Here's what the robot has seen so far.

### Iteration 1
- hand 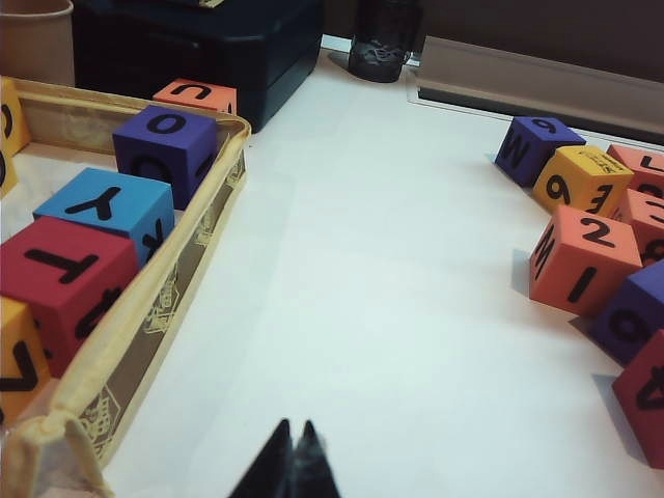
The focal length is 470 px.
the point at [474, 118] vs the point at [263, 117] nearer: point at [263, 117]
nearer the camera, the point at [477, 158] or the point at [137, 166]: point at [137, 166]

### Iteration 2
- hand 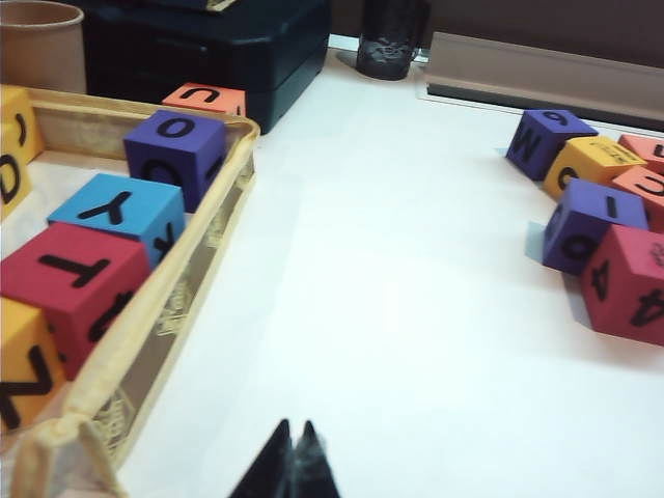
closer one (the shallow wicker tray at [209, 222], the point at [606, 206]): shallow wicker tray at [209, 222]
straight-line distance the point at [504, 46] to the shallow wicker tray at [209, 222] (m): 0.55
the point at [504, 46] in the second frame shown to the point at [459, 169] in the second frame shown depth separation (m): 0.19
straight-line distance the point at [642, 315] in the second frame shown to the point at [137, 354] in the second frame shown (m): 0.28
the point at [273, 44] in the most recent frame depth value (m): 0.41
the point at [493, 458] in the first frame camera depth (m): 0.23
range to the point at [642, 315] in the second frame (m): 0.28
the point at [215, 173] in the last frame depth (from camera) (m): 0.35
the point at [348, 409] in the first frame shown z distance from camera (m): 0.23
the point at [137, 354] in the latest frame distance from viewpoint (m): 0.19
